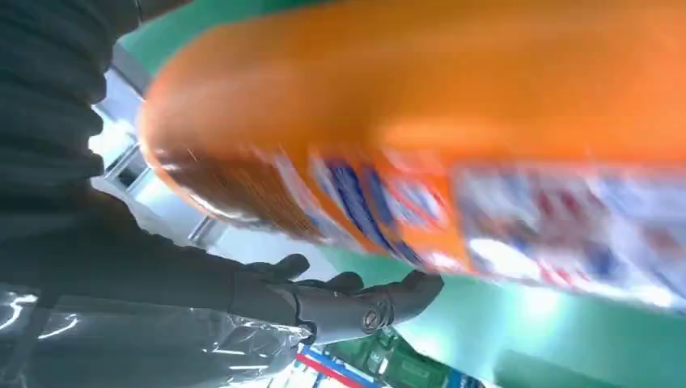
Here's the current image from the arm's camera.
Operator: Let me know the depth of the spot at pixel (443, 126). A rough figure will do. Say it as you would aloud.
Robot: seven centimetres
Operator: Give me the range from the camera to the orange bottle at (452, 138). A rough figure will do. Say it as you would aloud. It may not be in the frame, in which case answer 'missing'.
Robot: seven centimetres
